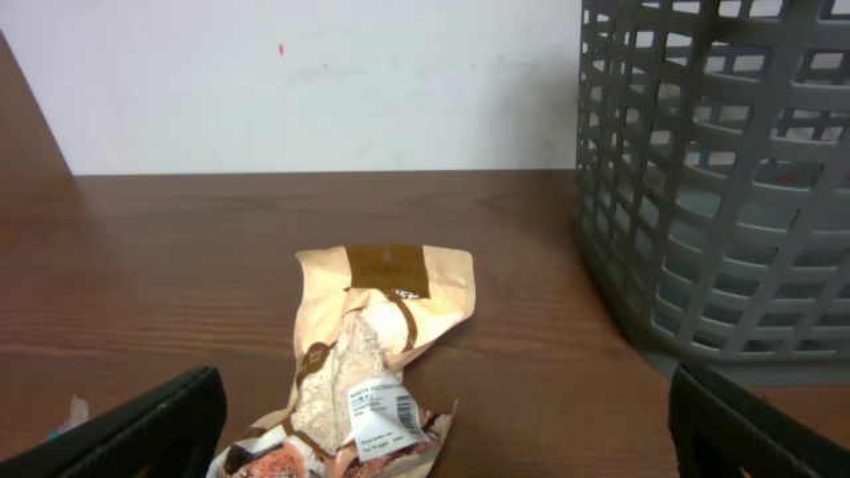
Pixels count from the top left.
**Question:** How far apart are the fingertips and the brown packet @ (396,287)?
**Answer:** 0.245 m

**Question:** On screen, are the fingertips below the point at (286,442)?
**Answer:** no

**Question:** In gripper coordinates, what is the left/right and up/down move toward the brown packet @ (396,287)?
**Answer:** 0.024 m left and 0.110 m down

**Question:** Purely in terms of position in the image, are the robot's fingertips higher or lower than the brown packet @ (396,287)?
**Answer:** lower

